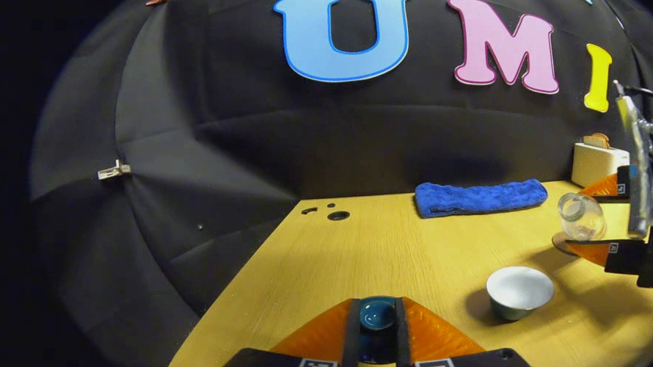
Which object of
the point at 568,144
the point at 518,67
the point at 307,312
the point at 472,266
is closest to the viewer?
the point at 307,312

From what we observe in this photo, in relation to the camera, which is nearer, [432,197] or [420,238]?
[420,238]

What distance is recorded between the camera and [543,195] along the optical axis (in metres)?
0.375

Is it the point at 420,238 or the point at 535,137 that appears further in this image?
the point at 535,137

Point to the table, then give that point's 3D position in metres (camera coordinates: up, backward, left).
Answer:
[378, 255], at (-0.136, -0.362, -0.084)

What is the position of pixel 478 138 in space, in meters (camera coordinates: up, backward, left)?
(0.141, -0.500, -0.386)

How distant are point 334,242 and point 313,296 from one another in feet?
0.528

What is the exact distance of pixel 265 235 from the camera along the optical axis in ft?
2.199

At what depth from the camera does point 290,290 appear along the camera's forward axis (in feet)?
0.971

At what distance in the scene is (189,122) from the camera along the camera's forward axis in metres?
0.547

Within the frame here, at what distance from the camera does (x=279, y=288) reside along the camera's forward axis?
0.996 ft

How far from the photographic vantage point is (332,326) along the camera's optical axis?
0.337 ft

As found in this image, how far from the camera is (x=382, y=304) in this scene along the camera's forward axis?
124mm

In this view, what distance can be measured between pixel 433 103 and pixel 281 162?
16.62 inches

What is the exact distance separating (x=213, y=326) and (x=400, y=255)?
0.312m

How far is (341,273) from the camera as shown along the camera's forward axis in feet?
1.066

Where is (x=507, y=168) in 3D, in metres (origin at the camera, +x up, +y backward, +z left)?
(0.057, -0.518, -0.512)

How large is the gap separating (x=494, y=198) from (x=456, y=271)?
12.59 inches
